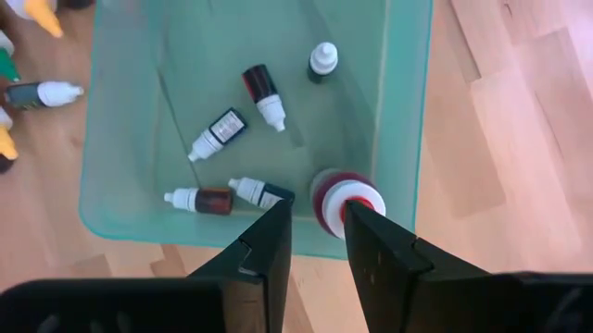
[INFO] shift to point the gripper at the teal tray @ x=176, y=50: Left 102mm, up 59mm.
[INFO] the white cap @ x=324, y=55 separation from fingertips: 125mm.
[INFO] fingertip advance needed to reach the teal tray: 151mm.
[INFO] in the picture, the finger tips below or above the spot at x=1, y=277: Above.
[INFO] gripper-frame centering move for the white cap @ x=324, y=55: Right 8mm, up 55mm.
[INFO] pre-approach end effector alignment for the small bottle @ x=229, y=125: Left 57mm, up 8mm.
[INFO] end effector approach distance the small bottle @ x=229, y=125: 113mm.
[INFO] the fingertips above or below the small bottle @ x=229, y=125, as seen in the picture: Below.
